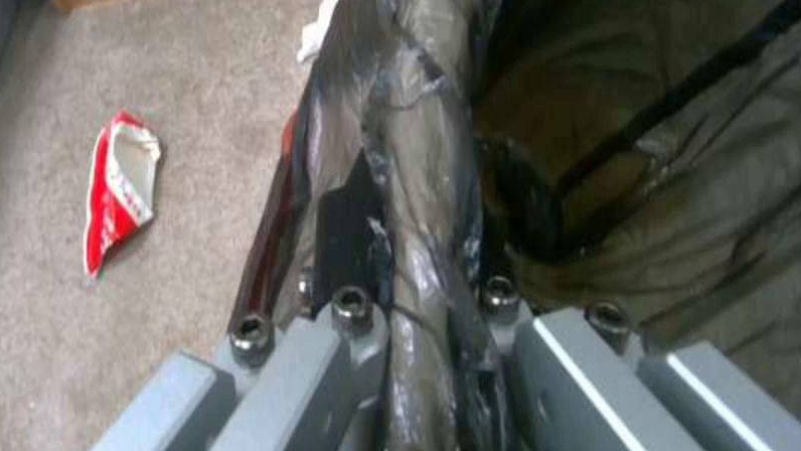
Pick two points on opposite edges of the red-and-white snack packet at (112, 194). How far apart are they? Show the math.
Actual size ≈ 7.8 cm
Opposite edges: (89, 192), (151, 200)
Size in pixels = √((151 − 89)² + (200 − 192)²) = 63 px
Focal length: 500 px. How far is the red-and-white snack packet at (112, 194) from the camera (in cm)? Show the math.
Depth = focal length × actual size / size in pixels = 500 × 7.8 / 63 = 61.9 cm
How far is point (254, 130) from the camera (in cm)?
66.3
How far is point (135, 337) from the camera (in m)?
0.567
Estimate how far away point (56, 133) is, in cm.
74.7
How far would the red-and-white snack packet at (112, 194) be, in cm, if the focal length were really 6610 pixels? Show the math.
Depth = focal length × actual size / size in pixels = 6610 × 7.8 / 63 = 818.4 cm
